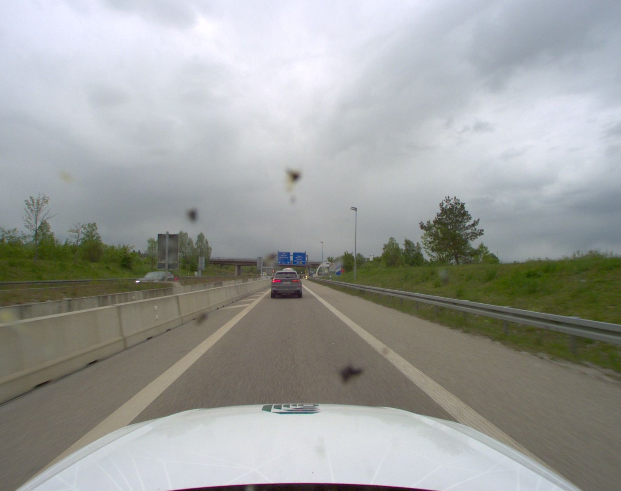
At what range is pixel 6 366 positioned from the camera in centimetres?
392

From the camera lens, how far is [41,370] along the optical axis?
4.40 meters

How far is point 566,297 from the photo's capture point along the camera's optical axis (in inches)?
508

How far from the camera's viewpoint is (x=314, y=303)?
1780 cm

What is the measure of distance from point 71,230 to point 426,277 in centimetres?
4307

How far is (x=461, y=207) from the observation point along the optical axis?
37526 millimetres

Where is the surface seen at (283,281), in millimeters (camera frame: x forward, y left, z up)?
(20766, 1685, -2176)

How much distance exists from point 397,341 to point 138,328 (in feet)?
19.0

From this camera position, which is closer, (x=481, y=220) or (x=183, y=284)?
(x=183, y=284)

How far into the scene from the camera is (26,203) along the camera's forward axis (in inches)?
1411

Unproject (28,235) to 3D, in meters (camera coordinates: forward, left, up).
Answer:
(43.59, 37.33, 1.30)

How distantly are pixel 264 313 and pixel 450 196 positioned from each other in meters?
29.9

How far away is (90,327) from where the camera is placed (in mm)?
5701

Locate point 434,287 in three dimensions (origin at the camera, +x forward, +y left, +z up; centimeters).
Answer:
(2355, -808, -280)

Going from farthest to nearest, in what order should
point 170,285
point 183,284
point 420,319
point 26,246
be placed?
point 26,246
point 183,284
point 170,285
point 420,319

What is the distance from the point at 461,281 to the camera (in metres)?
23.0

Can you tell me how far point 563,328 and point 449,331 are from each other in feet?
9.02

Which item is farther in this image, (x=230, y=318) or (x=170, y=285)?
(x=170, y=285)

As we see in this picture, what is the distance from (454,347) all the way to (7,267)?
4053 centimetres

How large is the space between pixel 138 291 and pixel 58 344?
9.83 metres

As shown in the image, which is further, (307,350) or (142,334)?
(142,334)

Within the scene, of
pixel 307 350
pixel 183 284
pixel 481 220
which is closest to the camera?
pixel 307 350

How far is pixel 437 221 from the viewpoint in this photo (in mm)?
37419
